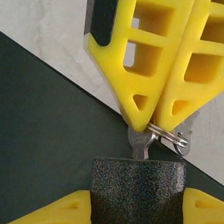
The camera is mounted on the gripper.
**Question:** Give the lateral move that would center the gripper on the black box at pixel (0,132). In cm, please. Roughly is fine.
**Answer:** left by 5

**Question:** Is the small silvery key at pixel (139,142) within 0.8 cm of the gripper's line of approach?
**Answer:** no

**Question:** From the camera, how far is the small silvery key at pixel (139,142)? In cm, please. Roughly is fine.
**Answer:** 10

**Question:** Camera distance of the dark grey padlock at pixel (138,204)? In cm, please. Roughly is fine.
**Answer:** 8

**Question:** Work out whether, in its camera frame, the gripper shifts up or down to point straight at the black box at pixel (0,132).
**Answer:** up

